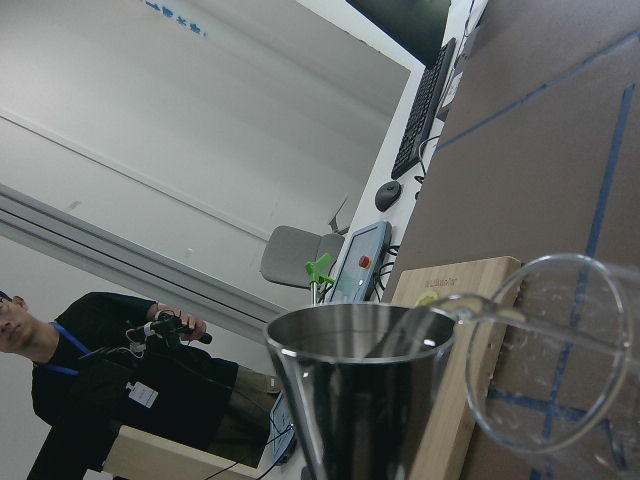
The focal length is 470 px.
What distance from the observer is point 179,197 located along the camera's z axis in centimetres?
255.1

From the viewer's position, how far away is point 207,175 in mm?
2620

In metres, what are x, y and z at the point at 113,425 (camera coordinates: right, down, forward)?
(-0.526, 0.466, 1.182)

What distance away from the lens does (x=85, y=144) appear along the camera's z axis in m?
2.45

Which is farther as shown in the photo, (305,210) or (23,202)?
(305,210)

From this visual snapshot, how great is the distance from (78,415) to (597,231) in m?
1.20

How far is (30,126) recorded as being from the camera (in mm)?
2376

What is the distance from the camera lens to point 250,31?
2440 millimetres

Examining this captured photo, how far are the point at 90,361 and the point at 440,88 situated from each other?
116.1 cm

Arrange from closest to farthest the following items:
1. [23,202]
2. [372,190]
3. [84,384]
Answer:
[23,202]
[84,384]
[372,190]

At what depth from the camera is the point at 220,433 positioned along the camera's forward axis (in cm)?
162.6

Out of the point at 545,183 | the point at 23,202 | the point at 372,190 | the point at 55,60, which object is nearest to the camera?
the point at 545,183

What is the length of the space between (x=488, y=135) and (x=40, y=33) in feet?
8.72

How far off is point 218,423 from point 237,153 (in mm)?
1568

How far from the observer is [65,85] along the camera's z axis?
8.060 ft

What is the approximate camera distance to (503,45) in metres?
0.77

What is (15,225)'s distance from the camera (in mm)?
604

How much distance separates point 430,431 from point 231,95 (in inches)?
100.64

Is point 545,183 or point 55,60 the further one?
point 55,60

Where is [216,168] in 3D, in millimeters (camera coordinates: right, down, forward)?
(-589, -422, 2641)

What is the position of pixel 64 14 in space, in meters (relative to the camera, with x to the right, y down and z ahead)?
(-1.381, -1.233, 2.497)

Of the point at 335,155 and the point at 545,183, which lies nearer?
the point at 545,183

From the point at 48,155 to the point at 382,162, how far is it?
1.85 meters
